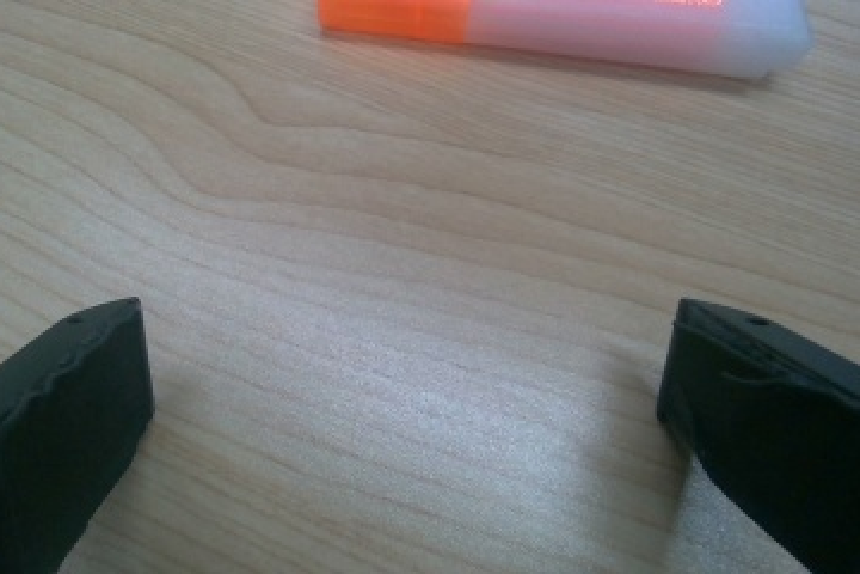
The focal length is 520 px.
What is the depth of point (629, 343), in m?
0.102
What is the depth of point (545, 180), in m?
0.120
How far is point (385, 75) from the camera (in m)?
0.136
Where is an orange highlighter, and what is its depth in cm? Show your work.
Pixel: (572, 27)
Endpoints: (402, 40), (811, 40)
Size in pixels = 811 - 402 = 409 px
Physical size ~ 9.8 cm
Distance = focal length * physical size / size in pixels = 520 * 9.8 / 409 = 12.5 cm
